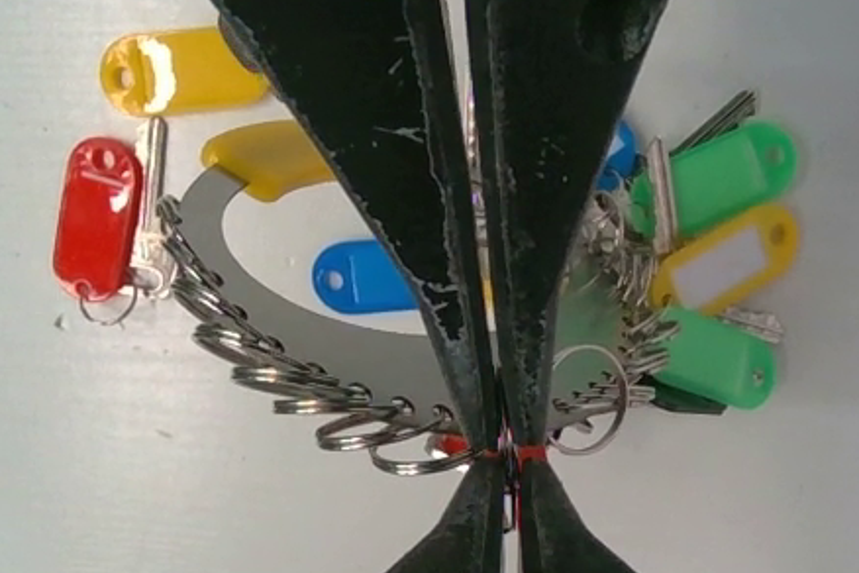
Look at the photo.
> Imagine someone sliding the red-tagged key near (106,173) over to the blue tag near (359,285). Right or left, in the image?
right
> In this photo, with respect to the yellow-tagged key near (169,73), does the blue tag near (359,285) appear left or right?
right
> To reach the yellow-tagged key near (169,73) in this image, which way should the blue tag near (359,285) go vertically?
up
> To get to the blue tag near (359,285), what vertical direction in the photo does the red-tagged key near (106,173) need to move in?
down
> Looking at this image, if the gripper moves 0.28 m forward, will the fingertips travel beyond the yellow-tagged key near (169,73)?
Yes.
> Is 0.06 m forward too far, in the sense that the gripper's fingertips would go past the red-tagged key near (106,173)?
No.
